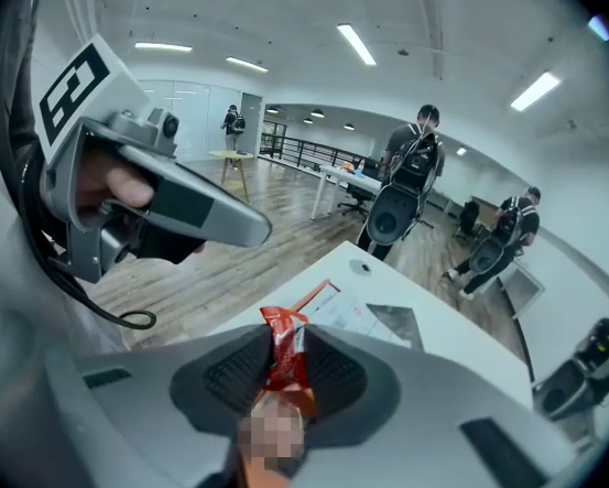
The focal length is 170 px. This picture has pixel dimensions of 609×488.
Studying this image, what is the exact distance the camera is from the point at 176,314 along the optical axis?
86.3cm

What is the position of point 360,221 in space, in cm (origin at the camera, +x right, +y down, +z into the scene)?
(94.9, -36.8, 274.1)

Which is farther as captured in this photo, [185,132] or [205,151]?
[205,151]

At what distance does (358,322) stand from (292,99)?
6.124 m

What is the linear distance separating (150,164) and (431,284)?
2.448 m

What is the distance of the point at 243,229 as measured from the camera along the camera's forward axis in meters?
0.100

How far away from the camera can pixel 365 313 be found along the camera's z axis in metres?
0.202

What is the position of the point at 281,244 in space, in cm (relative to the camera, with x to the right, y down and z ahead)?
(-24.6, 0.1, 175.7)

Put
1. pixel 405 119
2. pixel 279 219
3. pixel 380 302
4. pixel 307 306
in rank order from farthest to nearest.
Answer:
pixel 405 119 → pixel 279 219 → pixel 380 302 → pixel 307 306

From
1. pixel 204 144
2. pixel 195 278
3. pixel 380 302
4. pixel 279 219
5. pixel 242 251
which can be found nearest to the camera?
pixel 380 302

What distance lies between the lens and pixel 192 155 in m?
3.906

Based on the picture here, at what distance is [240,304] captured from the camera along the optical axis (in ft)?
3.565

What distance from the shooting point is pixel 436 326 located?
12.73 inches

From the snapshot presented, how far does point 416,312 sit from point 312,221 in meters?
2.046

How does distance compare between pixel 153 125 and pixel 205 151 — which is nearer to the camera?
pixel 153 125

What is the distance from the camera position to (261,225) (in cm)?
10.6

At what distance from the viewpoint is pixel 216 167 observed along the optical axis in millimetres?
3644

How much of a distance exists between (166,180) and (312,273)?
13.55 inches

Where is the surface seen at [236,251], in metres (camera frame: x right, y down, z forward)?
(-0.646, 0.075, 1.496)

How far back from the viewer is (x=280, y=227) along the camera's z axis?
6.642 feet

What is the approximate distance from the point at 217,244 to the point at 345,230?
167.6cm

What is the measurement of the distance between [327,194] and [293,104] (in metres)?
3.552

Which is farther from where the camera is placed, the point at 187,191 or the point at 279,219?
the point at 279,219
